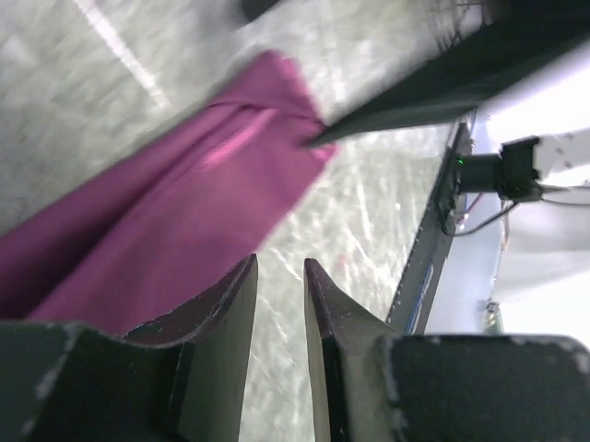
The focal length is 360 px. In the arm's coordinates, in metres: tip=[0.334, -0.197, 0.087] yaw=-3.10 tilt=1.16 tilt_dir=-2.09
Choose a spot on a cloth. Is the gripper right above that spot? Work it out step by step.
Cloth: pixel (130, 246)
Where the gripper would land: (192, 256)
Error right in the picture ≈ -0.034 m
Error up in the picture ≈ 0.006 m
Picture right, in the arm's axes = (cos(yaw), sin(yaw)) = (cos(-3.10), sin(-3.10)) = (-0.999, -0.042)
Picture up, in the arm's axes = (-sin(yaw), cos(yaw)) = (0.042, -0.999)
Move = error right × picture right + error up × picture up = -0.034 × (-0.999, -0.042) + 0.006 × (0.042, -0.999) = (0.034, -0.005) m
New position = tip + move = (0.334, -0.197) + (0.034, -0.005) = (0.368, -0.202) m
Distance to move = √(0.034² + (-0.005)²) = 0.034 m
Lined up (within 0.02 m)? 0.034 ≥ 0.02, so no
